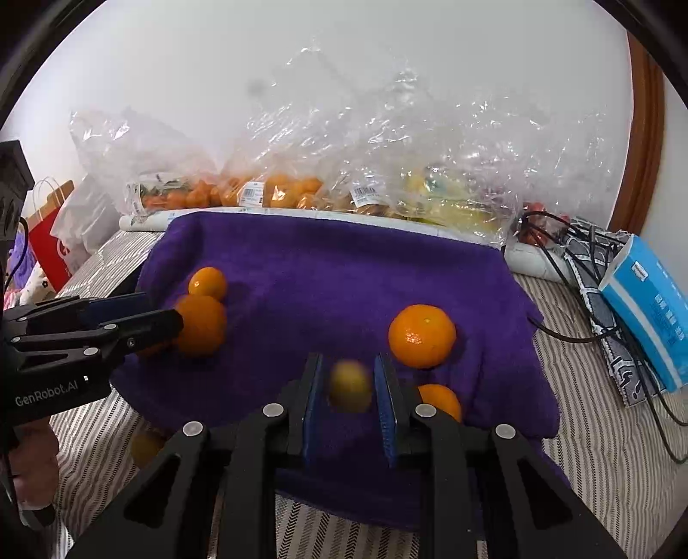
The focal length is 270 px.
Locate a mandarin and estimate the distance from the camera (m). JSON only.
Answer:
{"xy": [422, 336], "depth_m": 0.147}

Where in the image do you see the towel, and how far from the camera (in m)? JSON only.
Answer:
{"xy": [344, 267], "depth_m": 0.236}

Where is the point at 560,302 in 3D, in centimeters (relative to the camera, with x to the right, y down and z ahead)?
(21.7, 1.0, 20.8)

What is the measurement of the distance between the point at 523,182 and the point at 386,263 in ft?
0.627

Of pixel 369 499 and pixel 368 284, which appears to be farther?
pixel 368 284

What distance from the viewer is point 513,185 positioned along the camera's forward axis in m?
0.218

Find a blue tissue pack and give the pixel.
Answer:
[649,301]

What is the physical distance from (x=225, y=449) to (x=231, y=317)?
14.7cm

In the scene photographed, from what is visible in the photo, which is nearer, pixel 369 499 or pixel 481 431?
pixel 481 431

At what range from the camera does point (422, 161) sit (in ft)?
0.899

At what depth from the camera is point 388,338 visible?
0.542ft

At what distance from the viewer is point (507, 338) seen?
145 millimetres

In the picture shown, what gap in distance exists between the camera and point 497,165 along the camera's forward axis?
233 millimetres

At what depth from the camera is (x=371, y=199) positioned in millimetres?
278

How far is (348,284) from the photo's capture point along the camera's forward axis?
0.221 m

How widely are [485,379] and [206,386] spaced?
0.179 meters

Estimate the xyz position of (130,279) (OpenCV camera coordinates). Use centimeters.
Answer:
(-21.1, -1.3, 19.1)

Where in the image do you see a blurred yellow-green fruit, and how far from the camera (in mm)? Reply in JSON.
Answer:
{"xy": [351, 385], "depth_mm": 103}

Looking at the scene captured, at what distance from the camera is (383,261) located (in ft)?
0.763

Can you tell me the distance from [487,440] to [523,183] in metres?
0.282

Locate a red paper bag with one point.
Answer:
(51, 240)

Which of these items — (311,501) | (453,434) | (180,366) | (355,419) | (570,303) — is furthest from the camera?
(570,303)
